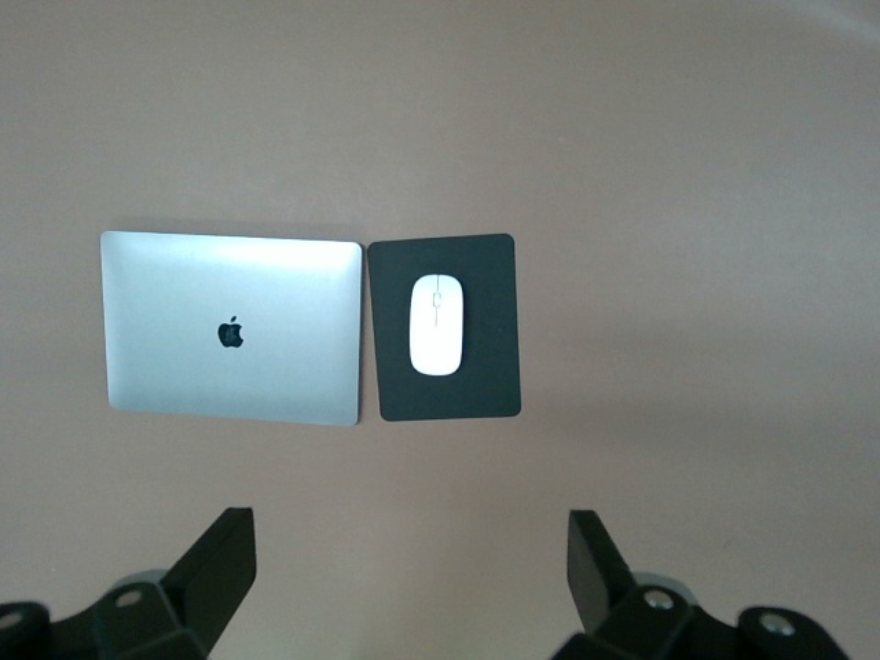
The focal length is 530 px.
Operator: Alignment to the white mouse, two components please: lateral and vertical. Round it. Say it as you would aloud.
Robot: Right zero centimetres / up four centimetres.
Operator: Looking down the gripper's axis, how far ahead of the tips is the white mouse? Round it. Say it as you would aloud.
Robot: Forty-two centimetres.
